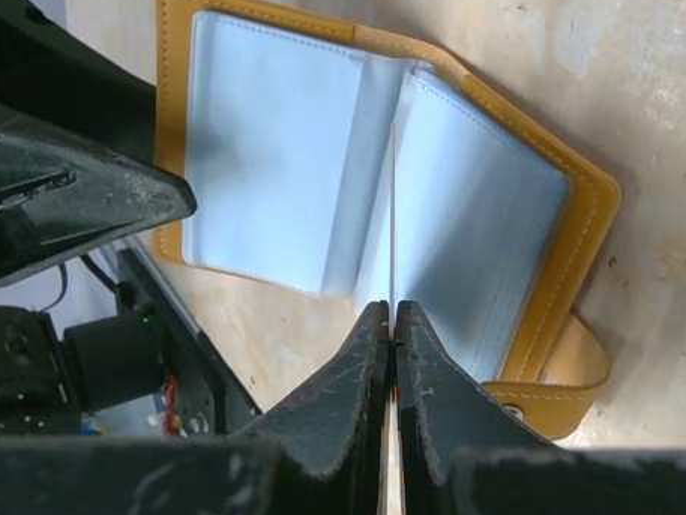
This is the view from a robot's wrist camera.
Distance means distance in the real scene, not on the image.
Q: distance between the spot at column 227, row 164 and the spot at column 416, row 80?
about 7.0 centimetres

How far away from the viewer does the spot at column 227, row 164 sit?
about 21.5 centimetres

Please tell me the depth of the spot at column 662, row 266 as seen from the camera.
about 14.0 centimetres

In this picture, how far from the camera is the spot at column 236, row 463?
about 3.4 centimetres

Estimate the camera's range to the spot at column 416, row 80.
about 18.2 centimetres

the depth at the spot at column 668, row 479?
about 3.1 centimetres

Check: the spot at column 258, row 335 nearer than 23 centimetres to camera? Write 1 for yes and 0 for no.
0

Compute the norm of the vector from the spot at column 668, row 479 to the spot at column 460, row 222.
about 15.1 centimetres

